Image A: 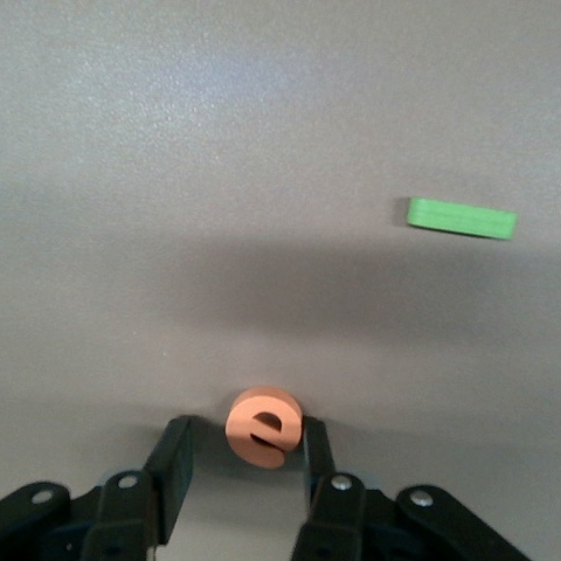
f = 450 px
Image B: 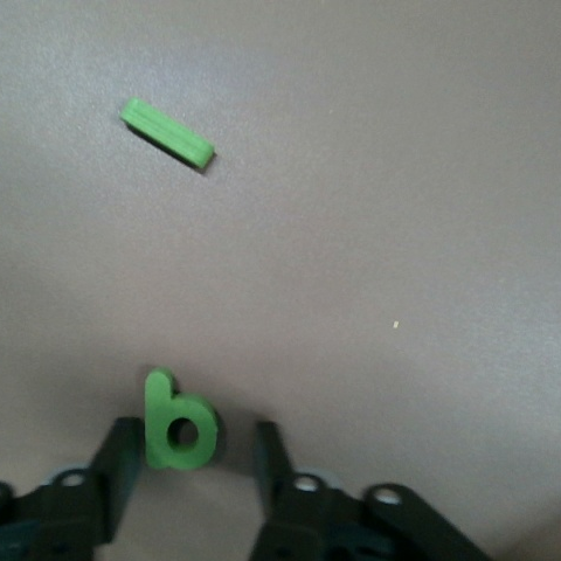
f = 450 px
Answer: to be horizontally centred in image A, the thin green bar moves left.
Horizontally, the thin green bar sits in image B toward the left.
